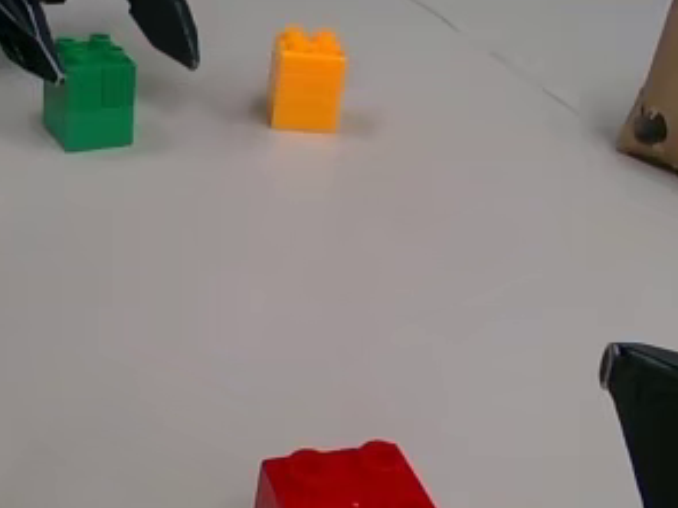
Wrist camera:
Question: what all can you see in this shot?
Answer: Three toy building blocks in green, orange and red, part of a brown cardboard-looking object, and black gripper parts, all over a pale surface.

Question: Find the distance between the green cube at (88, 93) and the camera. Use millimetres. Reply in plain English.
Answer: The green cube at (88, 93) sits 357 mm from the camera.

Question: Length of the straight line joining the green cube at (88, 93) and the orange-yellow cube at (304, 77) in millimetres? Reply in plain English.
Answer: Measured point to point, the green cube at (88, 93) and the orange-yellow cube at (304, 77) are 100 mm apart.

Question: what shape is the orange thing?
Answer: It's a boxy block with round studs on top.

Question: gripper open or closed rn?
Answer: Looks open.

